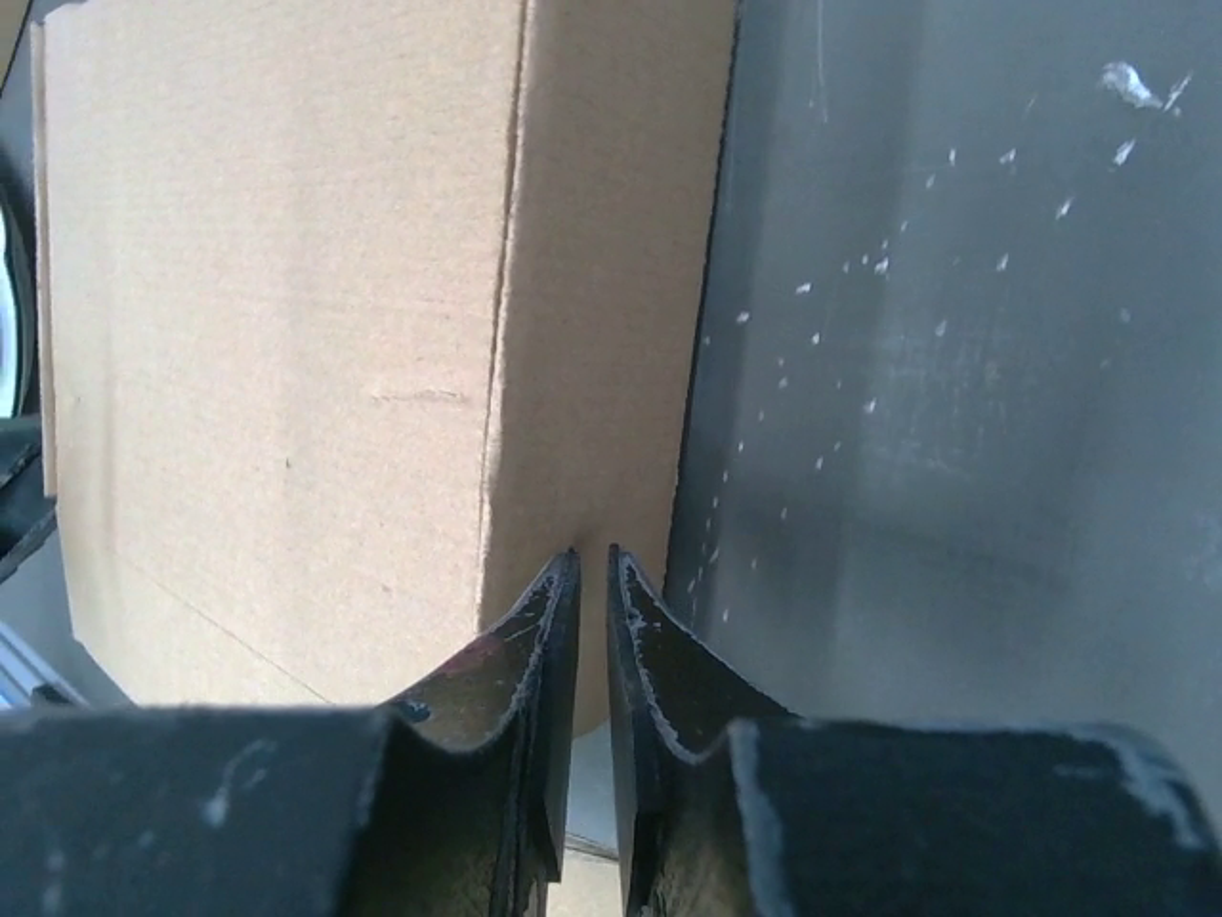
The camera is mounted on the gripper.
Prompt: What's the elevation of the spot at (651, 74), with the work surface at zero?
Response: 2.9 cm

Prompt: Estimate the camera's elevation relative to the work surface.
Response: 15.9 cm

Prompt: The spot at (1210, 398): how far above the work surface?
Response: 0.0 cm

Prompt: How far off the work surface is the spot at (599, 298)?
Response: 3.9 cm

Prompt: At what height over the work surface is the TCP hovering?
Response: 4.6 cm

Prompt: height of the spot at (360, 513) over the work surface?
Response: 6.3 cm

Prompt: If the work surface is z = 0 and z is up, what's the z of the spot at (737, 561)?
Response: 0.0 cm

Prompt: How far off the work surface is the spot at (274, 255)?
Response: 6.1 cm

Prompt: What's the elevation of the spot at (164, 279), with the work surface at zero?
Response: 6.0 cm

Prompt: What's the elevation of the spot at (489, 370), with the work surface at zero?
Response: 6.3 cm

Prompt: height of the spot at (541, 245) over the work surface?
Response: 5.6 cm

